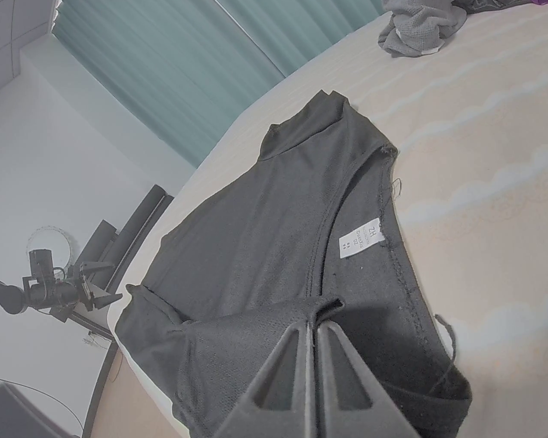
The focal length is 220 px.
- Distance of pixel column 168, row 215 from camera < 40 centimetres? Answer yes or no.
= no
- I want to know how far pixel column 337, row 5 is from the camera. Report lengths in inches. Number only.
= 39.1
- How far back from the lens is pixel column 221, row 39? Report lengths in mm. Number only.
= 1424
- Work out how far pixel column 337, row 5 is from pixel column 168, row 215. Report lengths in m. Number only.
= 1.520
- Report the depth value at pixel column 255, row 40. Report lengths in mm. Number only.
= 1354
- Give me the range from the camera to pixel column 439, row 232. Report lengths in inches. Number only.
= 4.1
